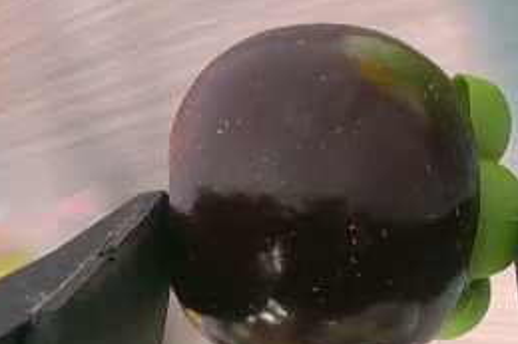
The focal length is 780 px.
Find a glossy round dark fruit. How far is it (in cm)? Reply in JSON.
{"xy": [311, 207], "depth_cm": 11.5}
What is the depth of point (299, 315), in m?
0.12
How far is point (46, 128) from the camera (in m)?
0.63
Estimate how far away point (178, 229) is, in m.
0.13
